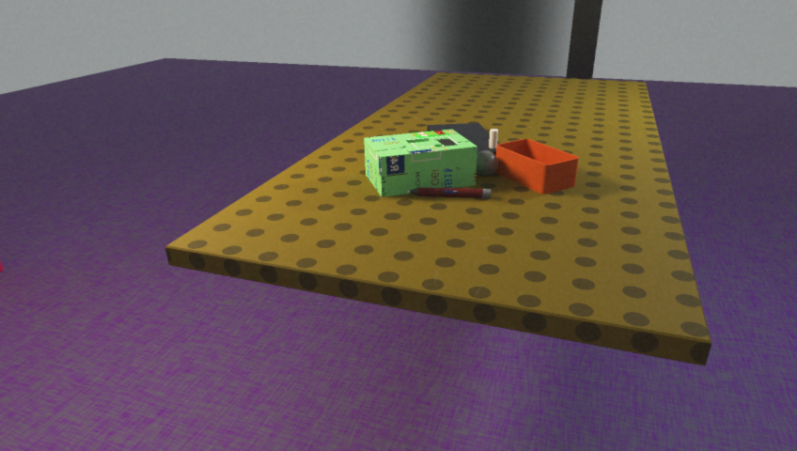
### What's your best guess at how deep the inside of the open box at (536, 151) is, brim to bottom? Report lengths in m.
0.045 meters

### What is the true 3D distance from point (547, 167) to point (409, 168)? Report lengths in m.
0.207 meters

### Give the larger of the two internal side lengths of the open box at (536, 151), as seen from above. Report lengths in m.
0.119 meters

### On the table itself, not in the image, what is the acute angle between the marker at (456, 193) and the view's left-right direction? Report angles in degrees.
6 degrees

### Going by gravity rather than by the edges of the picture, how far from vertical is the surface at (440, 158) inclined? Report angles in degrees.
0 degrees

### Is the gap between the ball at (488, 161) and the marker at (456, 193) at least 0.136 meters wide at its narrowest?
no

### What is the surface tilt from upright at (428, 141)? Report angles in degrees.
87 degrees

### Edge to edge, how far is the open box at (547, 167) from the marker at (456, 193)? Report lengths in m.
0.073 meters

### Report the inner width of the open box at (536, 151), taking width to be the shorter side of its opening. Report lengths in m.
0.066 meters

